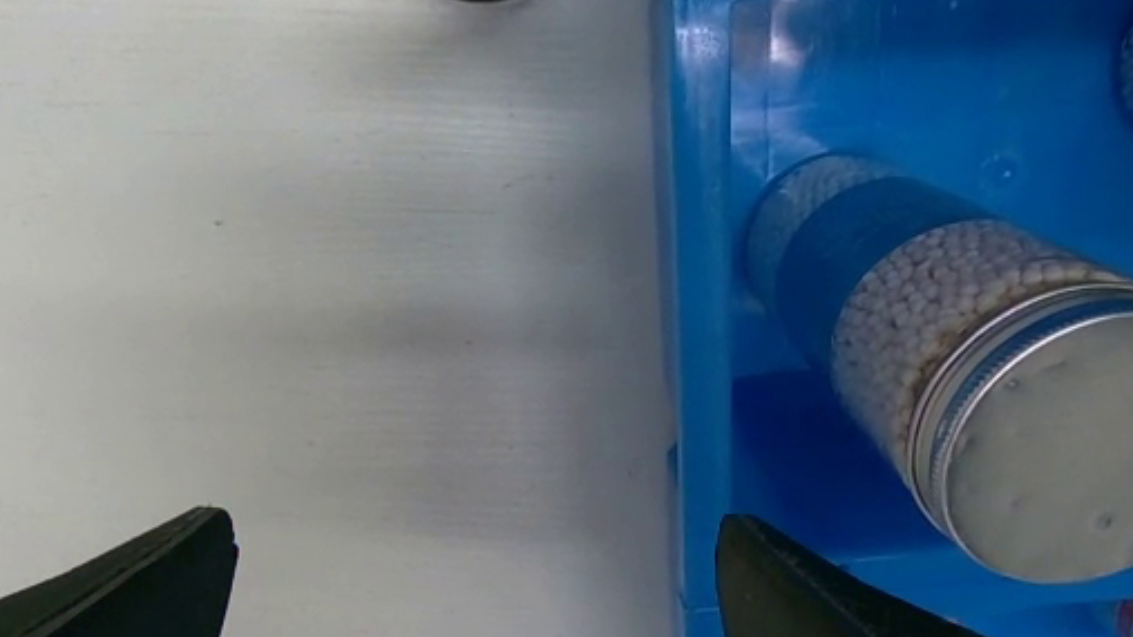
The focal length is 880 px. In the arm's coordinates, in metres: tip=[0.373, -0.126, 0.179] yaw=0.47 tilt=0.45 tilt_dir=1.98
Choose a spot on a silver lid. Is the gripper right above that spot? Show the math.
Silver lid: pixel (1071, 436)
Spot straight below the gripper: (476, 275)
Error right in the image ≈ 0.108 m
Error up in the image ≈ 0.011 m, after correcting for the viewing angle (in raw pixels, the point is below the landing spot)
Image right, in the arm's axes = (cos(yaw), sin(yaw)) = (cos(0.47), sin(0.47)) = (0.892, 0.453)
Image up, in the arm's axes = (-sin(yaw), cos(yaw)) = (-0.453, 0.892)
Move = error right × image right + error up × image up = 0.108 × (0.892, 0.453) + 0.011 × (-0.453, 0.892) = (0.091, 0.059) m
New position = tip + move = (0.373, -0.126) + (0.091, 0.059) = (0.464, -0.067) m
Distance to move = √(0.091² + 0.059²) = 0.108 m
Lined up (within 0.02 m)? 0.108 ≥ 0.02, so no
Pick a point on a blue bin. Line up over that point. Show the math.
Blue bin: pixel (944, 45)
Spot straight below the gripper: (476, 275)
Error right in the image ≈ 0.144 m
Error up in the image ≈ 0.073 m
Image right, in the arm's axes = (cos(yaw), sin(yaw)) = (cos(0.47), sin(0.47)) = (0.892, 0.453)
Image up, in the arm's axes = (-sin(yaw), cos(yaw)) = (-0.453, 0.892)
Move = error right × image right + error up × image up = 0.144 × (0.892, 0.453) + 0.073 × (-0.453, 0.892) = (0.095, 0.130) m
New position = tip + move = (0.373, -0.126) + (0.095, 0.130) = (0.468, 0.004) m
Distance to move = √(0.095² + 0.130²) = 0.161 m
Lined up before moving (within 0.02 m)? 0.161 ≥ 0.02, so no
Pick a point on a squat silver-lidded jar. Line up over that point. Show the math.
Squat silver-lidded jar: pixel (1046, 401)
Spot straight below the gripper: (476, 275)
Error right in the image ≈ 0.101 m
Error up in the image ≈ 0.018 m, after correcting for the viewing angle (in raw pixels, the point is below the landing spot)
Image right, in the arm's axes = (cos(yaw), sin(yaw)) = (cos(0.47), sin(0.47)) = (0.892, 0.453)
Image up, in the arm's axes = (-sin(yaw), cos(yaw)) = (-0.453, 0.892)
Move = error right × image right + error up × image up = 0.101 × (0.892, 0.453) + 0.018 × (-0.453, 0.892) = (0.082, 0.062) m
New position = tip + move = (0.373, -0.126) + (0.082, 0.062) = (0.455, -0.064) m
Distance to move = √(0.082² + 0.062²) = 0.103 m
Lined up before moving (within 0.02 m)? 0.103 ≥ 0.02, so no
